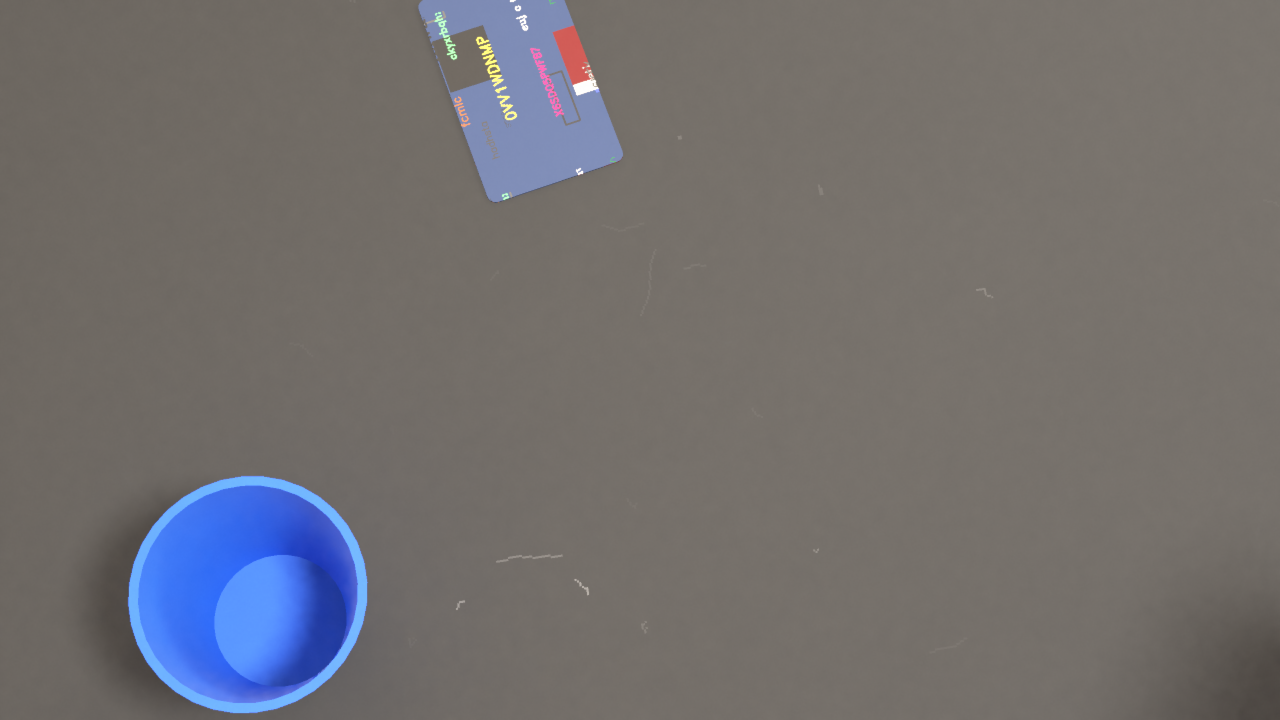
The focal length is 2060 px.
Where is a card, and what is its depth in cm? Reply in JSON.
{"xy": [521, 91], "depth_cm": 78.3}
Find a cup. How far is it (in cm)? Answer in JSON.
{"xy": [247, 594], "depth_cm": 73.1}
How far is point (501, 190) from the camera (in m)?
0.77
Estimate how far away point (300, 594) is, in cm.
73.2
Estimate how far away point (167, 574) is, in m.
0.68
